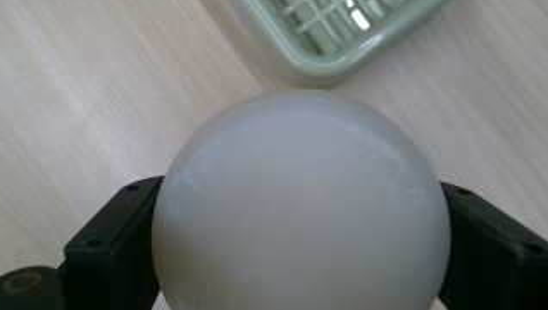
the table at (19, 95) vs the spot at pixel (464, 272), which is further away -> The table at (19, 95)
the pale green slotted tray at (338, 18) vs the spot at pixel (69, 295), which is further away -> The pale green slotted tray at (338, 18)
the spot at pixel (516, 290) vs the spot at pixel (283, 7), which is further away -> The spot at pixel (283, 7)
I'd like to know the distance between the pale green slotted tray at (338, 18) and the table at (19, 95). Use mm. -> 157 millimeters
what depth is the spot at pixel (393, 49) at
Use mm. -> 179 millimeters
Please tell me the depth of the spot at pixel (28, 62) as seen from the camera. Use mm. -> 178 millimeters
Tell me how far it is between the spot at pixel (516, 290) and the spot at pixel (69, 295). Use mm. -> 79 millimeters
